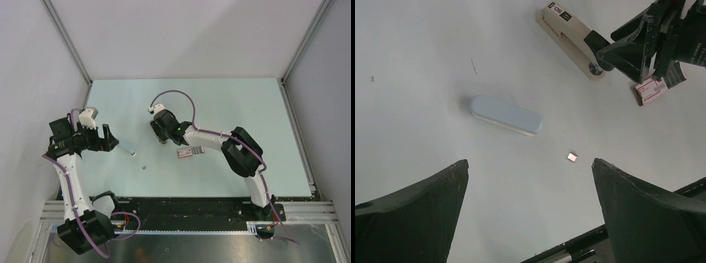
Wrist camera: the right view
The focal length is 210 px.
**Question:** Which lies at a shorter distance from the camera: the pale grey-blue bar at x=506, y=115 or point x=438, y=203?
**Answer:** point x=438, y=203

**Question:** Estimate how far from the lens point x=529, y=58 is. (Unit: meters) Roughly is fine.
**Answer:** 0.35

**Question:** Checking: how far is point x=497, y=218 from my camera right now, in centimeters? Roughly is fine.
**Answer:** 33

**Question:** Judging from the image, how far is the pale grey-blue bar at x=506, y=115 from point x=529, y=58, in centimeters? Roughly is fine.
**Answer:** 12

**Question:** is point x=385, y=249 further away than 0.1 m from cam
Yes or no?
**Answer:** no

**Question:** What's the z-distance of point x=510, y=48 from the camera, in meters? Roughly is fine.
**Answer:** 0.34

